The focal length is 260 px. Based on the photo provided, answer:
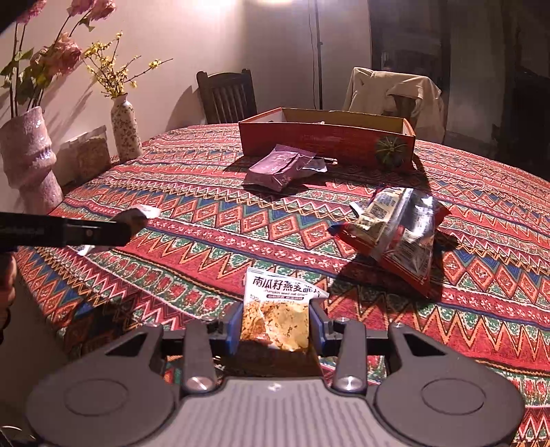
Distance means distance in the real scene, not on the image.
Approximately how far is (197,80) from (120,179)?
2.160 ft

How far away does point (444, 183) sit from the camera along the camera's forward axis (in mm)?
359

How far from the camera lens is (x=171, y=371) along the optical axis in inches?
5.66

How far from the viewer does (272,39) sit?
47.33 inches

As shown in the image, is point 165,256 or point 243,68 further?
point 243,68

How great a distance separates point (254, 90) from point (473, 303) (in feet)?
4.742

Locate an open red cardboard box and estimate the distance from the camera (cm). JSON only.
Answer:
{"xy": [327, 141], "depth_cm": 40.9}

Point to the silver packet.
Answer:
(143, 211)

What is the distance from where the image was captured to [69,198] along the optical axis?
429mm

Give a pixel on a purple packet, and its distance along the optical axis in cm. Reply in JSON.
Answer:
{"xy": [281, 168], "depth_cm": 34.0}

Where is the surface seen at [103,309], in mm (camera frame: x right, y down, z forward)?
(-156, 55, 188)

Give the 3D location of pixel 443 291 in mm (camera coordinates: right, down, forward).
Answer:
(144, 37, 183)

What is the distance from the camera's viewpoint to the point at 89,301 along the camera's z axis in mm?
196

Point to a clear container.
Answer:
(89,154)

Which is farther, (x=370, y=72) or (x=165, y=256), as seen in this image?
(x=370, y=72)

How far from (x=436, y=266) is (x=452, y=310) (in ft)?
0.179

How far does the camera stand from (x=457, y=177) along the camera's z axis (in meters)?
0.382

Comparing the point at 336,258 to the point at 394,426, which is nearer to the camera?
the point at 394,426

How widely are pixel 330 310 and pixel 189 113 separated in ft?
3.273

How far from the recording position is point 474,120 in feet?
4.422

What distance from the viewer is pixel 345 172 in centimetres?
39.0
